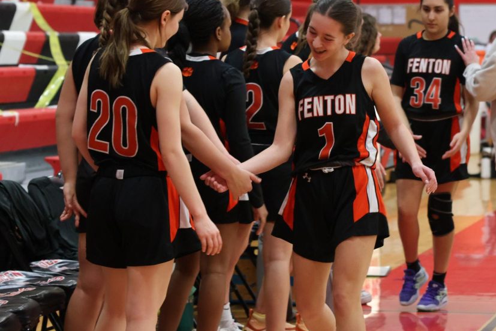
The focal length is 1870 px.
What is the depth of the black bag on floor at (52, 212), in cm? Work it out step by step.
Edge pixels: (41, 176), (67, 258)
Actual size ≈ 39.0 cm
Size in the image = √((67 − 41)² + (258 − 176)²) = 86 px
Depth = focal length × actual size / size in the image = 1870 × 39.0 / 86 = 848.0 cm
